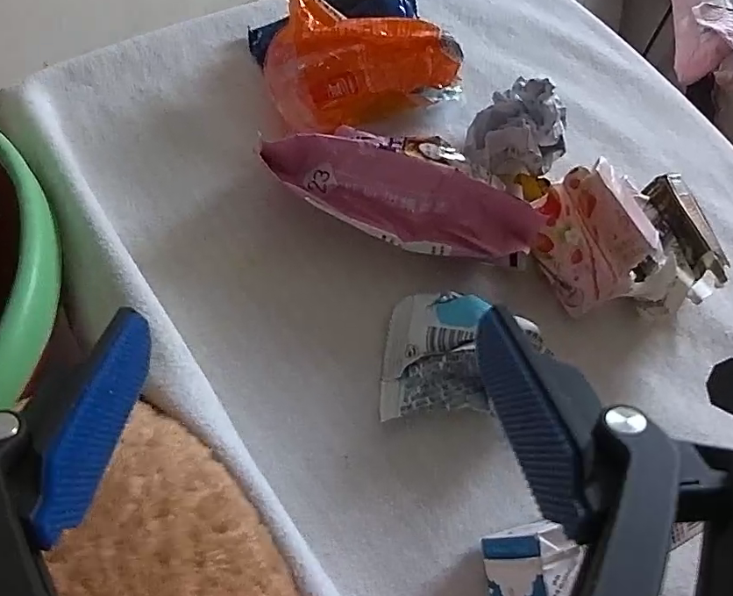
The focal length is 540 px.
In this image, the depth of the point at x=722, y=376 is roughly 17cm.
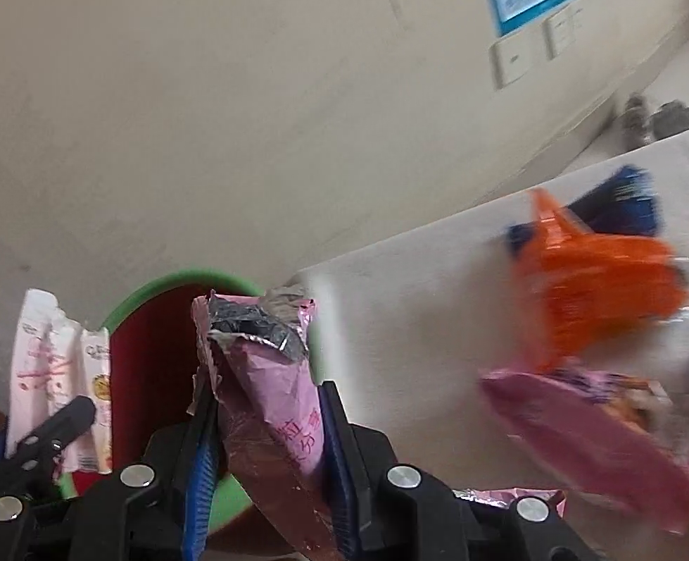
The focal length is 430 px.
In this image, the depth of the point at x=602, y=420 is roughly 18cm.
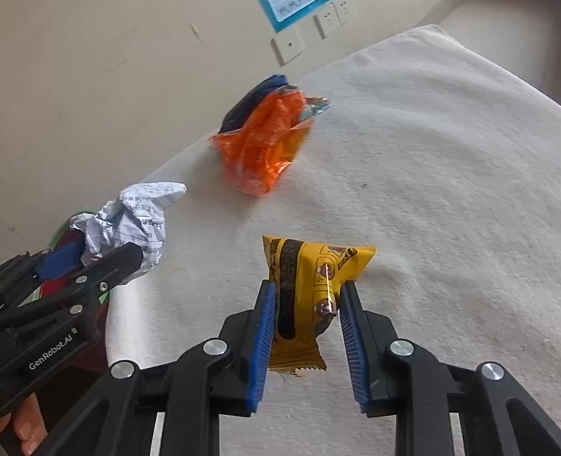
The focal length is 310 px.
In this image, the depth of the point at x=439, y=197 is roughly 23cm.
